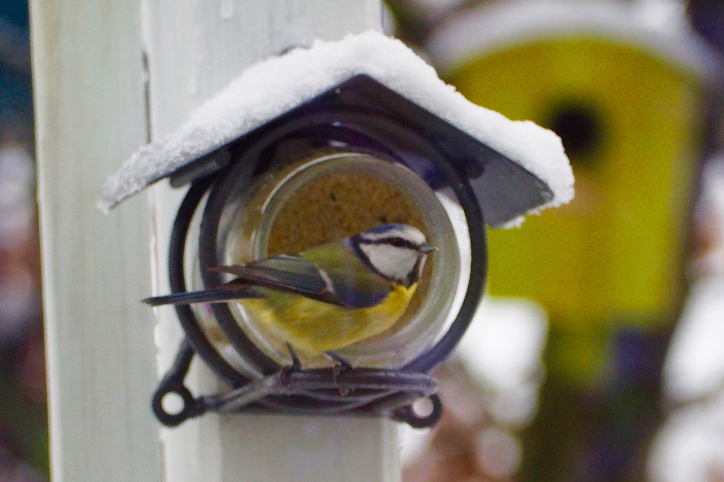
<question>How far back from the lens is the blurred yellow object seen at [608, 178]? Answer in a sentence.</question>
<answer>I'd estimate 39.1 inches.</answer>
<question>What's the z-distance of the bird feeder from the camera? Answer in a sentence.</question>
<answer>Its depth is about 21.3 inches.</answer>
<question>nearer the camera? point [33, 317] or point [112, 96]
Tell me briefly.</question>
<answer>Looks like point [112, 96].</answer>
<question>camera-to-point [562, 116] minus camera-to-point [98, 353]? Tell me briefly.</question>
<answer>Looks like 18.7 inches.</answer>
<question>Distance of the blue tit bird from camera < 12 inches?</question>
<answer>no</answer>
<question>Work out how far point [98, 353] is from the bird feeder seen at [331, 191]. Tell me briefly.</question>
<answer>Close to 4.6 inches.</answer>
